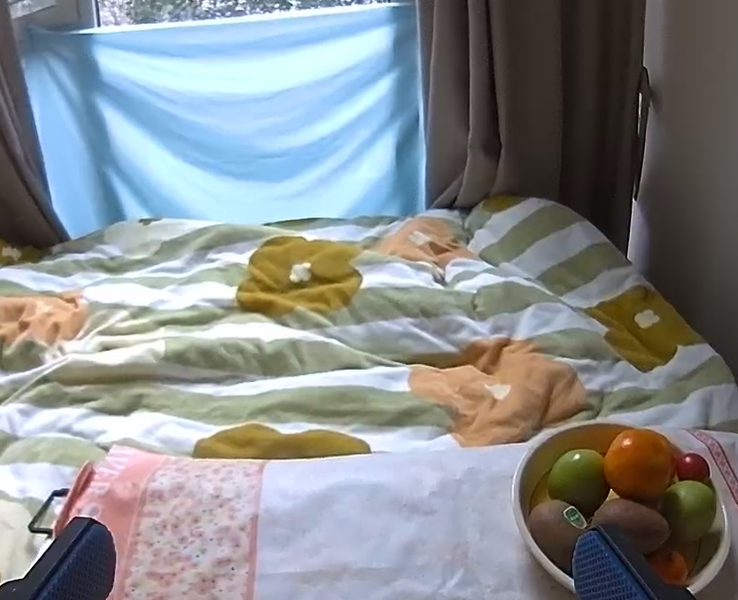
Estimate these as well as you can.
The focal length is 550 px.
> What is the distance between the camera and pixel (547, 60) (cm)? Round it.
120
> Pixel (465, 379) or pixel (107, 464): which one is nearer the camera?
pixel (107, 464)
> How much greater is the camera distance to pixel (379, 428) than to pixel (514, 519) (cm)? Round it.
35
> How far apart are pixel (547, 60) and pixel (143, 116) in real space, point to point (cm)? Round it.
110
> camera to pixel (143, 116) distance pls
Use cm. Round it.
143
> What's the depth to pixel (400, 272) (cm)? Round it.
103
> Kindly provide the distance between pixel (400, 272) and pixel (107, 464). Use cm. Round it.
67
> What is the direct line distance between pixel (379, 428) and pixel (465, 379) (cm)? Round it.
17
